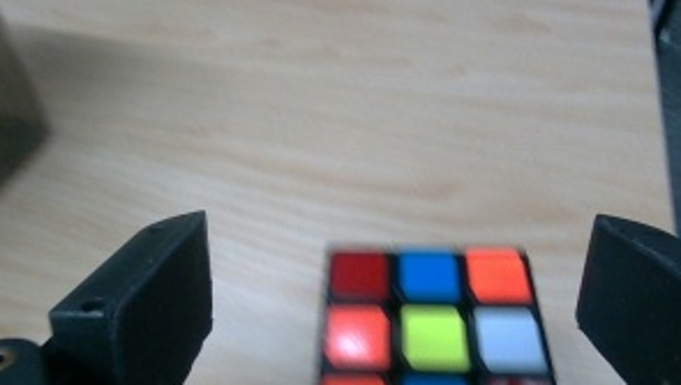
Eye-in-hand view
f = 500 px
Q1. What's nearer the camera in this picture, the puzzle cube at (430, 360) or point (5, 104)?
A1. the puzzle cube at (430, 360)

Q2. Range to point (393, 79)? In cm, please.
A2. around 29.6 cm

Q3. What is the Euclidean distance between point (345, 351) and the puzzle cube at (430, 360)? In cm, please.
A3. around 2.0 cm

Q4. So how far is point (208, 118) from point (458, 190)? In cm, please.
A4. around 14.0 cm

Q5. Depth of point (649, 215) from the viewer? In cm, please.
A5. around 21.6 cm

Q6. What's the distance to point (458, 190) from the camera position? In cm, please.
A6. around 23.2 cm

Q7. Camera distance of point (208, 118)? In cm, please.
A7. around 27.9 cm

